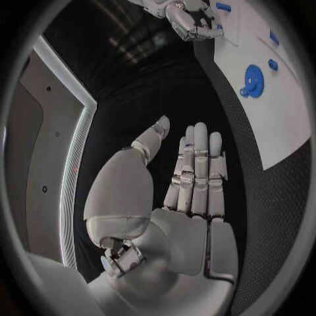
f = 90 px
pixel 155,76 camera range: 3 feet
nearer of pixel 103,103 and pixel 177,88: Pixel 177,88
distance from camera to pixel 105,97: 4 feet
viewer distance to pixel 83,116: 4 feet
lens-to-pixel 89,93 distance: 4 feet
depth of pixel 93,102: 4 feet
